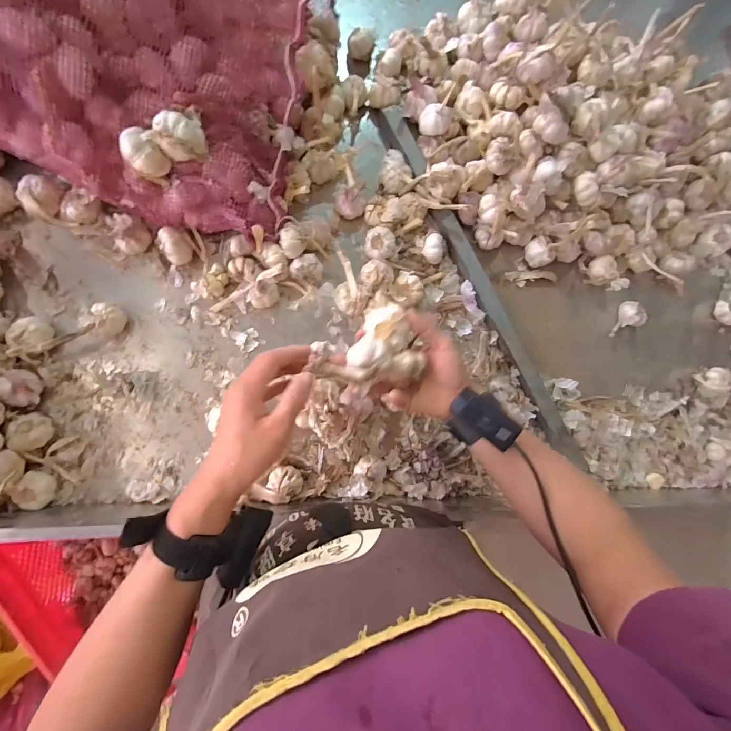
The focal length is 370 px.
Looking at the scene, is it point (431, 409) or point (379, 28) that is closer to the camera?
point (431, 409)

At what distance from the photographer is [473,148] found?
1.679ft

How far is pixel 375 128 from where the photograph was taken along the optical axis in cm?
53.4

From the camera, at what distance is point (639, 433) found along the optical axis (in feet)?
1.771

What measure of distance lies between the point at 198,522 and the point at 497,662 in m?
0.215

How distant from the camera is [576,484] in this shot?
34.7 centimetres

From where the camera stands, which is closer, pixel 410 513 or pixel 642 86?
pixel 410 513

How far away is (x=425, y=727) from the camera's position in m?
0.163

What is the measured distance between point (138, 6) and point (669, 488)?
880mm

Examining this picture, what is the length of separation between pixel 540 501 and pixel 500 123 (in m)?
0.481

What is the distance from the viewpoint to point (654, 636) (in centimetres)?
22.8

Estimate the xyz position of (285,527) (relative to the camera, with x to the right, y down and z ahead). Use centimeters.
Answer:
(-8.0, 16.3, 37.1)

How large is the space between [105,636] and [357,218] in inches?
20.32

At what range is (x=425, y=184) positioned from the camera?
504 mm

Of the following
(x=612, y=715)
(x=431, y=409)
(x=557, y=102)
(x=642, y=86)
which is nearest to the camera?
(x=612, y=715)

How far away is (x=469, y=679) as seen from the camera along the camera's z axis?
173 mm

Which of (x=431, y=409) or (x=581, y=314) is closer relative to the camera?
(x=431, y=409)

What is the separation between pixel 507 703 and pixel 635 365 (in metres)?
0.534

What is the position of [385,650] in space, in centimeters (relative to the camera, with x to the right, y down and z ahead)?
(1.0, 14.3, 18.6)

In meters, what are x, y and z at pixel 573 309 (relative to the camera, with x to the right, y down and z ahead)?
(0.313, -0.085, 0.558)

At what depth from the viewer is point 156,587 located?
27.2 centimetres

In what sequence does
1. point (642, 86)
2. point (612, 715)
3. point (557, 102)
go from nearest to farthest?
point (612, 715)
point (557, 102)
point (642, 86)

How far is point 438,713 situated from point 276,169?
1.654 feet
